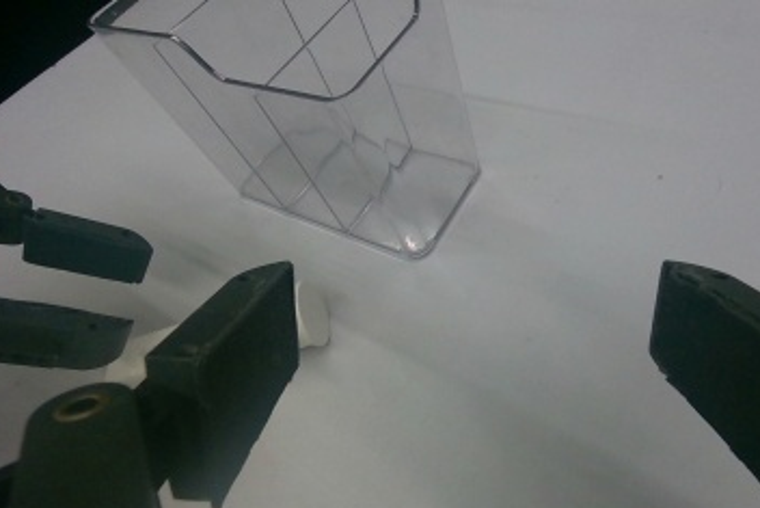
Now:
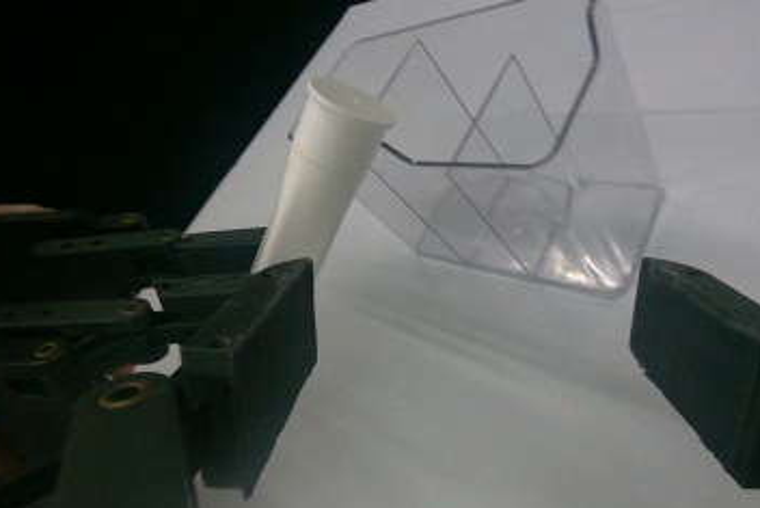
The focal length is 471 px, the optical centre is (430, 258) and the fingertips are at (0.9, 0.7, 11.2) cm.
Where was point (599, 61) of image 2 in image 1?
[418, 9]
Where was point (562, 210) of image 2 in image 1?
[382, 172]
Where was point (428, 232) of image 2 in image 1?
[254, 177]
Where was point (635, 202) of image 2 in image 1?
[453, 175]
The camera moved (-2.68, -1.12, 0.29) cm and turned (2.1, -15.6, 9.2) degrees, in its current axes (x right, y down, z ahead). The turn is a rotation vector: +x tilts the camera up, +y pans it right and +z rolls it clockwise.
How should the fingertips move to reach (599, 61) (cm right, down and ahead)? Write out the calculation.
Match in image 1: (418, 9)
Lens distortion: small
With the camera's turn undone = (418, 9) rotated by (-2.1, 15.6, -9.2) degrees = (508, 21)
Disparity in x = 508 - 599 = -91 px
Pixels from centre = 508 - 430 = 78 px
Depth = (focal length * move right - pixels from centre * move ahead) / disparity = (471 * (-2.68) - 78 * 0.29) / (-91) = (-1262.28 - 22.62) / (-91) = -1284.9 / (-91) = 14.1 cm
Right of the camera = (x - centre x) * depth / focal length = (599 - 430) * 14.1 / 471 = 5.1 cm
Down from the camera = (y - centre y) * depth / focal length = (61 - 258) * 14.1 / 471 = -5.9 cm
From the fingertips = (right, down, depth) - fingertips = (5.1, -5.9, 14.1) - (0.9, 0.7, 11.2) = (4.2, -6.6, 2.9) cm
Between the fingers? no
